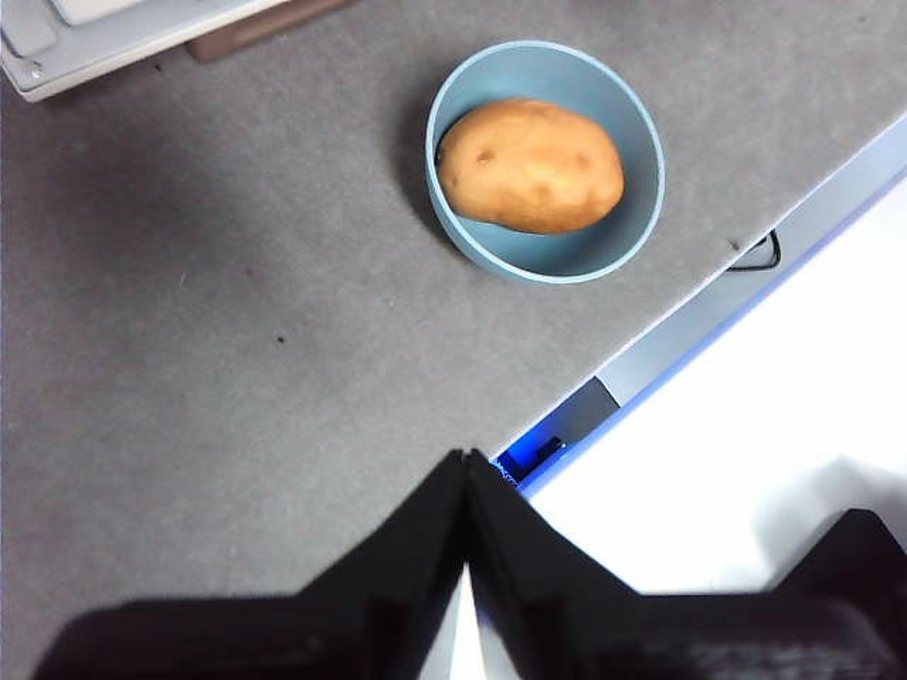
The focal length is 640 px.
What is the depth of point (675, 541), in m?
0.35
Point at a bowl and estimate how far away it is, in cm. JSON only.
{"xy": [536, 70], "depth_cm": 32.2}
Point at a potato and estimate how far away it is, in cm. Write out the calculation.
Location: (525, 163)
Edges: (521, 230), (542, 101)
Span in pixels = sqrt((542 - 521)**2 + (230 - 101)**2) = 131 px
Actual span ~ 6.1 cm
Depth = focal length * actual span / span in pixels = 640 * 6.1 / 131 = 29.8 cm
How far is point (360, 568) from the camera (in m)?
0.09
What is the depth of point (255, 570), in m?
0.29
